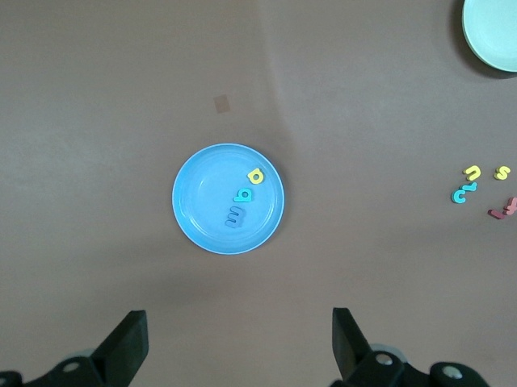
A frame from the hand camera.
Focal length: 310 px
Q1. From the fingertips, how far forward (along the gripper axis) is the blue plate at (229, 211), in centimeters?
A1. 41.1 cm

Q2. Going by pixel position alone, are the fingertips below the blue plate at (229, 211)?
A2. yes

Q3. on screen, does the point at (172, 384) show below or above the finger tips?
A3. below

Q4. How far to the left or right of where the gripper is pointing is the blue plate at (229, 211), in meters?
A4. 0.049 m left

